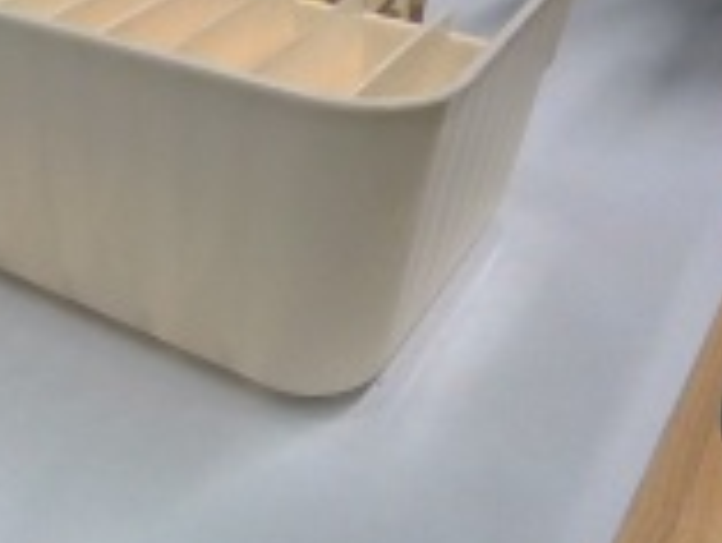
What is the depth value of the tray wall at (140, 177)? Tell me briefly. 236 millimetres from the camera.
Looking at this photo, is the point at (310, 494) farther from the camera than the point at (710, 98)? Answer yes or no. no
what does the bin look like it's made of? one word Plastic
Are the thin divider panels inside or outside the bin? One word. Inside
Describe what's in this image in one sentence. A cream-colored bin with rounded corners and inner dividers sits on a pale gray-blue surface, with a strip of brown wood grain at the lower right.
